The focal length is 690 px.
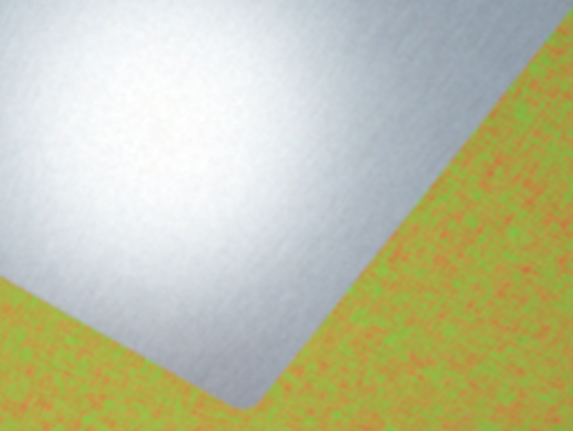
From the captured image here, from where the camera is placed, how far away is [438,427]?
17.16 inches

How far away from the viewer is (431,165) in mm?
375

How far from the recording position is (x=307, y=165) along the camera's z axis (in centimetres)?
37.5

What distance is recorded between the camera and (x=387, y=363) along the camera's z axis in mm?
420

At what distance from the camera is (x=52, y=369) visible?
0.422m

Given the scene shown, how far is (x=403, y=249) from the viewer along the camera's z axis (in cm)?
39.4

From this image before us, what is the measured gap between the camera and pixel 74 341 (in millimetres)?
415

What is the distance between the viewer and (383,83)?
0.360 meters
